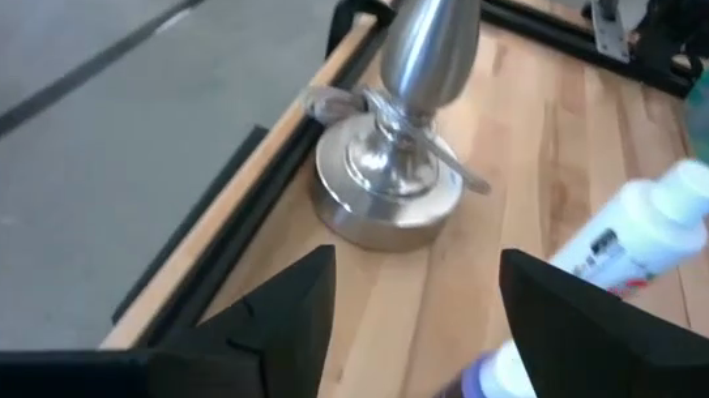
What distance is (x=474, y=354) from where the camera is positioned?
29.3cm

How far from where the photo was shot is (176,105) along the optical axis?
5.129 feet

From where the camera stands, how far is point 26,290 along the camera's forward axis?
108.4 cm

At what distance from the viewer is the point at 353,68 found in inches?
17.63

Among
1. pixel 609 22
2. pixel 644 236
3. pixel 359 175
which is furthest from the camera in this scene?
pixel 609 22

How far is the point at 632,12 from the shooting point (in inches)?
26.33

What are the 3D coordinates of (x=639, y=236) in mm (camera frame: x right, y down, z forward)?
(150, 20, 213)

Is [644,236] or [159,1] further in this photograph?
[159,1]

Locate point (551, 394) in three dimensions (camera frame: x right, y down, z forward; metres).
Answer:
(0.038, 0.038, 0.080)

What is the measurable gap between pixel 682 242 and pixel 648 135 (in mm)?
380

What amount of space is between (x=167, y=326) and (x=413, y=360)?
0.507 ft

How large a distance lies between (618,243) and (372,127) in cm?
20.5

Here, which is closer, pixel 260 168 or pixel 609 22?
pixel 260 168

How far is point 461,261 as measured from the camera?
0.340 m

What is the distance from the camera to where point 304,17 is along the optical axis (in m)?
2.085

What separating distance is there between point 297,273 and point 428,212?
0.242 meters

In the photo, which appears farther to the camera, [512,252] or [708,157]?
[708,157]

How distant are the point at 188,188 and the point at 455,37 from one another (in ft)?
4.101

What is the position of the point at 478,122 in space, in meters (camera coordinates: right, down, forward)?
(0.138, -0.086, 0.461)

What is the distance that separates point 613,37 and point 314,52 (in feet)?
4.853

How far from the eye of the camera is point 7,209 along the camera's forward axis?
120.5 cm

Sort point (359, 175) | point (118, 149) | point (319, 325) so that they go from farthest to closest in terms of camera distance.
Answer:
point (118, 149) → point (359, 175) → point (319, 325)

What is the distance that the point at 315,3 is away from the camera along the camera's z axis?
85.96 inches
